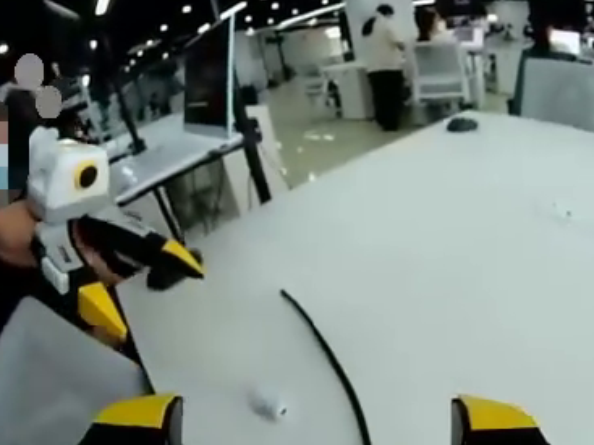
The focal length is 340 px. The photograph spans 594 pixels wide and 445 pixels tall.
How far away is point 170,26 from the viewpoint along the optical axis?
14.125 feet

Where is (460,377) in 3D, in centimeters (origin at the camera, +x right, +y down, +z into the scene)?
(15.0, 14.2, 26.5)

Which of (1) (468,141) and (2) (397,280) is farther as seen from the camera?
(1) (468,141)

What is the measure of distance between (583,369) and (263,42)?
5.816 m

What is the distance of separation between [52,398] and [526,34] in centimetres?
637.8

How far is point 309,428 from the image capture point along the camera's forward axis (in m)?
0.261

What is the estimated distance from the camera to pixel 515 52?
13.679 feet

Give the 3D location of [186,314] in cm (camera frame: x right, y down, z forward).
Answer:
(-15.2, 12.6, 44.3)

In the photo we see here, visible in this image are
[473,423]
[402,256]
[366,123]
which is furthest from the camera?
[366,123]

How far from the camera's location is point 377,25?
299.6 cm

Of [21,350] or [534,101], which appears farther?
[534,101]

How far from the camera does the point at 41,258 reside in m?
0.232

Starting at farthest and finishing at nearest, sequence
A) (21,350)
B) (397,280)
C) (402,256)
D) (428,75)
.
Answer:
1. (428,75)
2. (402,256)
3. (397,280)
4. (21,350)

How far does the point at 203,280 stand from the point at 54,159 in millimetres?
314

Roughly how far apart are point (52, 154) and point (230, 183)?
71.84 inches

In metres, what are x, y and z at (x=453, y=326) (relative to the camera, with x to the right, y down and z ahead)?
(0.165, 0.108, 0.323)

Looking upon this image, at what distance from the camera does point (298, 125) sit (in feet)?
15.260

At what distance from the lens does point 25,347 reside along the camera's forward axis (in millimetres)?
236

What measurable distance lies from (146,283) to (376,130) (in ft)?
11.787

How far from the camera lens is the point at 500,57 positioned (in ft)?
14.365

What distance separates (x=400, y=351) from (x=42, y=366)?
0.358 m

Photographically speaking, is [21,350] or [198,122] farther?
[198,122]

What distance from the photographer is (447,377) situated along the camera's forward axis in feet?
0.888
